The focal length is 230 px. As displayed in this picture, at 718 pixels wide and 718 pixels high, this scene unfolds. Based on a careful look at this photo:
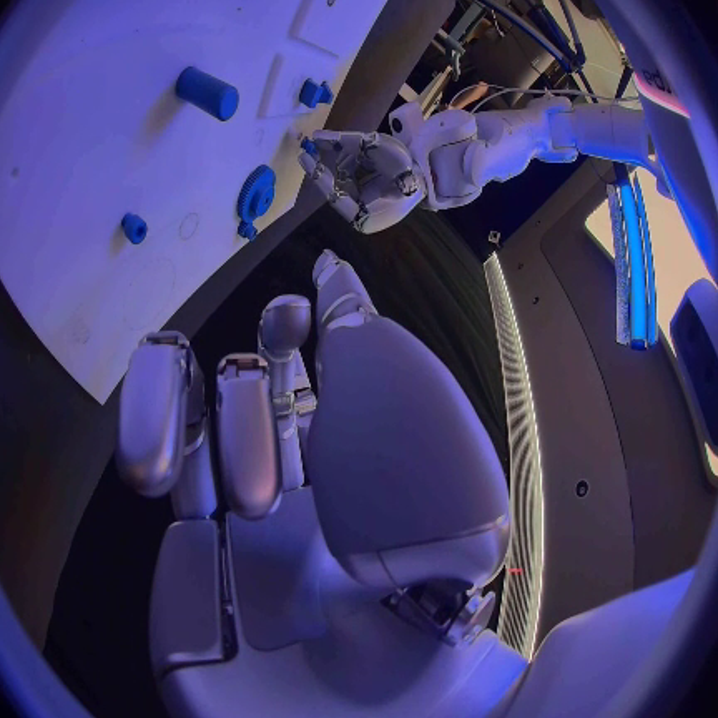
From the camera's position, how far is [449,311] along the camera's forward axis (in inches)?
61.20

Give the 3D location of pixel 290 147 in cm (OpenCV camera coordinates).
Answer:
(-8.6, -22.4, 23.4)

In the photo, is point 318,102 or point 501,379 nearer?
point 318,102

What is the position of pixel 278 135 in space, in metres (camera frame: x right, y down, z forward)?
(-0.088, -0.205, 0.194)

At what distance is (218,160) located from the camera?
14.0 centimetres

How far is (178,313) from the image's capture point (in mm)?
211

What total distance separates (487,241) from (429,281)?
206.7 cm

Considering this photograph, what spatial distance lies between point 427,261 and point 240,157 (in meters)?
1.629

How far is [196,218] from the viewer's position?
159 mm

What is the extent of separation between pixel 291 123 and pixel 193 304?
0.733ft

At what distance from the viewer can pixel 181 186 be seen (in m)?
0.119

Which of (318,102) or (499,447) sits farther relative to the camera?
(499,447)

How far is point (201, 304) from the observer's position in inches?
10.41

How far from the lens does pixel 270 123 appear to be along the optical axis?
0.168 metres

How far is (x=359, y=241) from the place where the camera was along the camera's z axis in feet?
3.666

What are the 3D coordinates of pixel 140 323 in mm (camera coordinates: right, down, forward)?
(-207, -26, 148)

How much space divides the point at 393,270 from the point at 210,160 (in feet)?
3.864

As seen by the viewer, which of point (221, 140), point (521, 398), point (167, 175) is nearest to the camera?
point (167, 175)

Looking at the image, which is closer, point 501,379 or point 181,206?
point 181,206

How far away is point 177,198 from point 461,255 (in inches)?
106.19

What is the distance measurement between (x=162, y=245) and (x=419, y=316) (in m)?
1.240

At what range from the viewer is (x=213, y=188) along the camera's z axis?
156 mm

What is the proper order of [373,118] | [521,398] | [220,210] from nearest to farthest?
[220,210] → [373,118] → [521,398]
